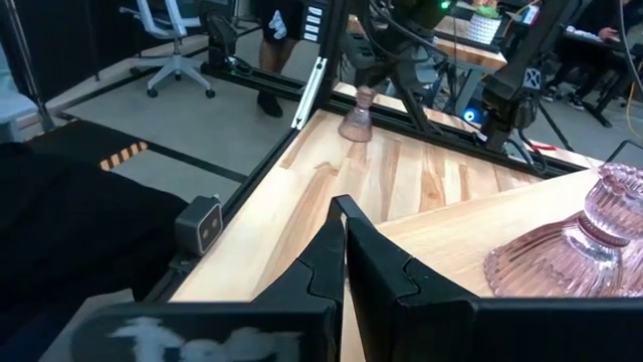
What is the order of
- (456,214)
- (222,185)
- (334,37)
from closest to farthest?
(456,214)
(334,37)
(222,185)

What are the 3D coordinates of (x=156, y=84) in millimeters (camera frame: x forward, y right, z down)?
(2354, -1183, -682)

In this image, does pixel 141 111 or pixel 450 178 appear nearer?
pixel 450 178

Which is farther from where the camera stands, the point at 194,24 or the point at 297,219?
the point at 194,24

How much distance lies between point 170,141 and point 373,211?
5.783ft

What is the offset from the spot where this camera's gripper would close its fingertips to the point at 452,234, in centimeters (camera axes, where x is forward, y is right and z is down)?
(13.2, 8.7, 2.2)

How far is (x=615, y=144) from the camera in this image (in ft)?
10.36

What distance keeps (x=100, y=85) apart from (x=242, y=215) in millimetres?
2434

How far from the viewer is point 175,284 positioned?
329 mm

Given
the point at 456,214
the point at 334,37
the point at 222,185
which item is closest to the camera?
the point at 456,214

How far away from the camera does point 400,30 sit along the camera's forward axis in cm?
45.5

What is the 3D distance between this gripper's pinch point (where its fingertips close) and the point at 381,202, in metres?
0.40

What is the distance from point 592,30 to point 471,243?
4.14m

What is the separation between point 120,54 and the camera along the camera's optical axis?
8.194 feet

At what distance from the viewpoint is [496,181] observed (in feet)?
2.00

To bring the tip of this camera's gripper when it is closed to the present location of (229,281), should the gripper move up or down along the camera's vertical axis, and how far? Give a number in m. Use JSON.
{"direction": "down", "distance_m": 0.088}

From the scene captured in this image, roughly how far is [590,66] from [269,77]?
4082 millimetres

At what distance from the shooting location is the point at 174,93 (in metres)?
2.40

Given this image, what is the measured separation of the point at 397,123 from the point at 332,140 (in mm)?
162

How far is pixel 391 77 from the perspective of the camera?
539 mm

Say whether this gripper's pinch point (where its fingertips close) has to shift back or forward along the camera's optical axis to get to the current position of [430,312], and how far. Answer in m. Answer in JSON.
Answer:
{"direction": "back", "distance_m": 0.062}

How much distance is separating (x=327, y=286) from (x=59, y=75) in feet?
8.63

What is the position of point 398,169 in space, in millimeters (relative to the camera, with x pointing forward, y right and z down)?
(578, 137, -18)

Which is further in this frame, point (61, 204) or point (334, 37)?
point (334, 37)

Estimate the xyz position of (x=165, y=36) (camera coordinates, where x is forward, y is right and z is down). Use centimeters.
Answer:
(213.7, -101.7, -93.6)

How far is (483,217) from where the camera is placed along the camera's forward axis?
265 mm

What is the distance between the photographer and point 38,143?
1.69 m
